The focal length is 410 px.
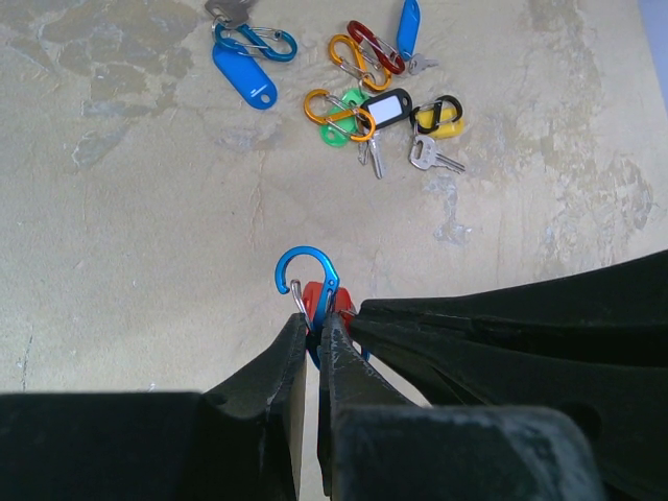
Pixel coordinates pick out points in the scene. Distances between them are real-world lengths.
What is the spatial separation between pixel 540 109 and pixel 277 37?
250 mm

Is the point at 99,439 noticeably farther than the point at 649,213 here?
No

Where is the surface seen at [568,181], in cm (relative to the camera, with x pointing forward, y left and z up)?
(38.2, -21.7, 6.9)

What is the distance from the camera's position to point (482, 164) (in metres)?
0.34

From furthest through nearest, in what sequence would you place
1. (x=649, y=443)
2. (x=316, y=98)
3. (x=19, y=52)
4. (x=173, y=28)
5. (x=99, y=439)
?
(x=316, y=98)
(x=173, y=28)
(x=19, y=52)
(x=649, y=443)
(x=99, y=439)

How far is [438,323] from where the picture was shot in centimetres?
10.7

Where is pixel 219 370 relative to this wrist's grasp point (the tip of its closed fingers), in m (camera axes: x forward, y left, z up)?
(0.092, 0.063, -0.044)

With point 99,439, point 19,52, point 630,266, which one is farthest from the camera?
point 19,52

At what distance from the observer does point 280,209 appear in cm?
26.0

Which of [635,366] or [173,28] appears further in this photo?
[173,28]

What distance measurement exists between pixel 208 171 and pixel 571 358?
0.22m

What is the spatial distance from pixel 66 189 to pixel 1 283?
0.06 meters

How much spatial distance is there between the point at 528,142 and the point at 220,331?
30.6 centimetres

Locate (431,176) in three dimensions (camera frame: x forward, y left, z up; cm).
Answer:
(31.3, -7.1, 5.9)

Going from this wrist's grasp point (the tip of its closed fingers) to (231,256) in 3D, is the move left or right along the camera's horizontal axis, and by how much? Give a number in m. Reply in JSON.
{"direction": "left", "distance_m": 0.057}

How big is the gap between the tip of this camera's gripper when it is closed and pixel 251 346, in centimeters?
11.4

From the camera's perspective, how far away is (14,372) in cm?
19.8

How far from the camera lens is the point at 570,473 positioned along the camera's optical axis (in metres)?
0.03

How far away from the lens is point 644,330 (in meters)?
0.07

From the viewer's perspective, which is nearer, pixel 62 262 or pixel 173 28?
pixel 62 262

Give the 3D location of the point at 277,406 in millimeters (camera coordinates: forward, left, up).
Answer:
(67, 10, -25)

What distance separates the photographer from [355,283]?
11.06 inches

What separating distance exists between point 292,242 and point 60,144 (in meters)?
0.14

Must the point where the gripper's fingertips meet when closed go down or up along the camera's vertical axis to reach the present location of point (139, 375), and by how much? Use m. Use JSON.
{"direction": "down", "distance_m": 0.042}

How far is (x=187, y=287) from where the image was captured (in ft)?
0.77

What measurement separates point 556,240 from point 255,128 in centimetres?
28.6

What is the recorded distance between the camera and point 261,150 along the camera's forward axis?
0.26 metres
